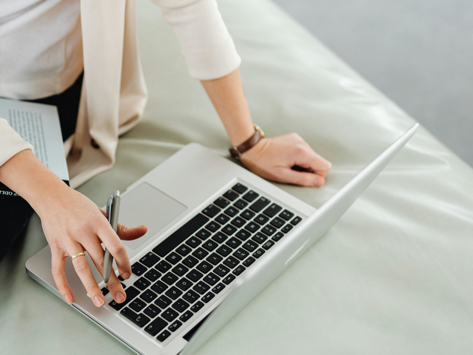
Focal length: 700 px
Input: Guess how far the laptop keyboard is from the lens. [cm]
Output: 77.7 cm or so.
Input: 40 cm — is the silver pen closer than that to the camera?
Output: no
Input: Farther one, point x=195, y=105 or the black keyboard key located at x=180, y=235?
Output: Farther: point x=195, y=105
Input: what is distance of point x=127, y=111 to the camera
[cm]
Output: The camera is 100.8 cm from point x=127, y=111.
